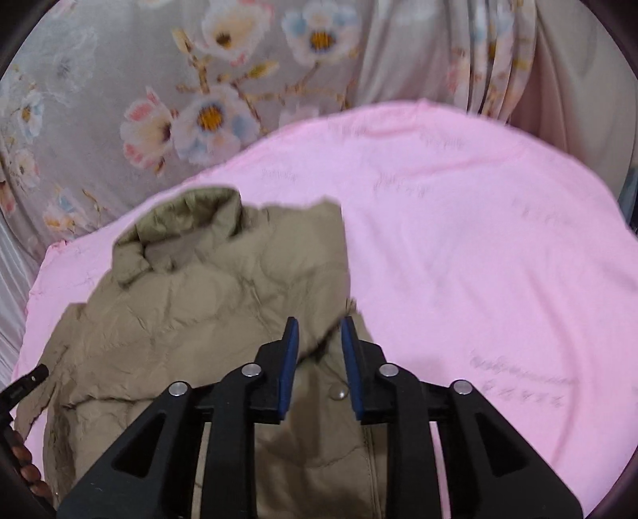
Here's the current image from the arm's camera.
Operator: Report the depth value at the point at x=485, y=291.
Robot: 0.178 meters.
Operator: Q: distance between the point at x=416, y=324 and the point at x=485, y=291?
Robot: 0.072 meters.
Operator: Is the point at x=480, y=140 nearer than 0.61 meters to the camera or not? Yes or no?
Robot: Yes.
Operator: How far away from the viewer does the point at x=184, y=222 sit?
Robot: 0.358 meters.
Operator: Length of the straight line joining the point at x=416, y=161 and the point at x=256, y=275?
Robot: 0.319 meters.
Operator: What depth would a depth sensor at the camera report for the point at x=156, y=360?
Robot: 0.183 meters.
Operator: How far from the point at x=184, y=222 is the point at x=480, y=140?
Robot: 0.564 meters.
